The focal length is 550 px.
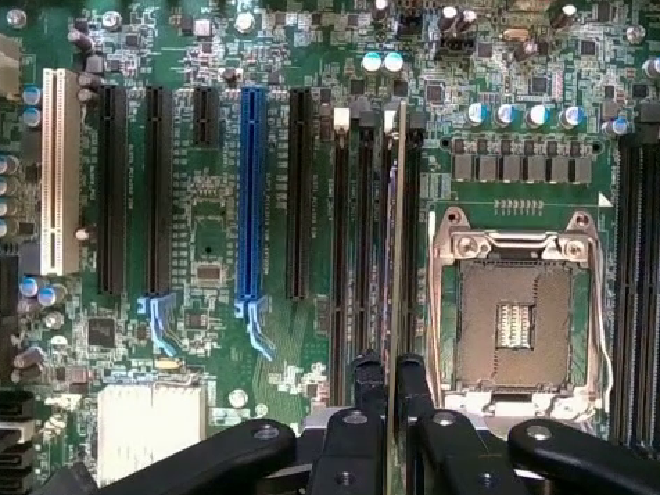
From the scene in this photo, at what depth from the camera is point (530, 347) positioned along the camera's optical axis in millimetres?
239

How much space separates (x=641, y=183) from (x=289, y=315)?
0.541 ft

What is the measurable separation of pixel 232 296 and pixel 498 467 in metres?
0.17

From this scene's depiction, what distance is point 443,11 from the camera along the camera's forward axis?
220 millimetres

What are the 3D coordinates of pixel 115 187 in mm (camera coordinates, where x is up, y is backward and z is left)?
(26, -235, 92)

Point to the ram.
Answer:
(388,244)

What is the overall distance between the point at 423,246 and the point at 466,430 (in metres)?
0.14

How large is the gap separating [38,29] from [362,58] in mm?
142

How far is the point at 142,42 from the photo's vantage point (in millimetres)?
235

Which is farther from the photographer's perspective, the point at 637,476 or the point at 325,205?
the point at 325,205

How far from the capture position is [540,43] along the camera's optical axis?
230 mm

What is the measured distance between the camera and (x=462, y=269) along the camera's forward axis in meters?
0.23

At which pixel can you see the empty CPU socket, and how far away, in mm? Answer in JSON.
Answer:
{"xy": [512, 316], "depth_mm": 238}

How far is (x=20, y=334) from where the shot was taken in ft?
0.80

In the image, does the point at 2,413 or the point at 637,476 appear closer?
the point at 637,476

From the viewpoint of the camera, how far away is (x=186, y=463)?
9.2cm

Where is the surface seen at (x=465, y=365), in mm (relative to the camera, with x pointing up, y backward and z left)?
(-51, -239, -59)

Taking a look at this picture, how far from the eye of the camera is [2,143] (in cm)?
24.0

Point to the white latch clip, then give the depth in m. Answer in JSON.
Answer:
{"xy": [343, 118], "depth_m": 0.217}

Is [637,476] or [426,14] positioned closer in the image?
[637,476]
